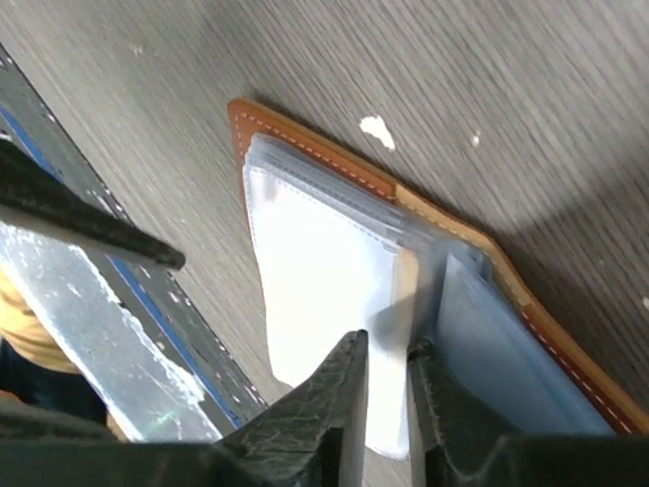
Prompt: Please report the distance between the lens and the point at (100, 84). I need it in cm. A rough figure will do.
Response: Approx. 24 centimeters

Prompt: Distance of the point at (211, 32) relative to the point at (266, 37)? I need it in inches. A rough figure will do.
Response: Approx. 1 inch

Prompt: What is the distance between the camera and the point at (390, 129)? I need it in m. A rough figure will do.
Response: Approx. 0.13 meters

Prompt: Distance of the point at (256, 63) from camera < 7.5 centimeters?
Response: Nope

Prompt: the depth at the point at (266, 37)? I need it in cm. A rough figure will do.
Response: Approx. 14 centimeters

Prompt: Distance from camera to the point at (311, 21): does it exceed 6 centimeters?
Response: Yep

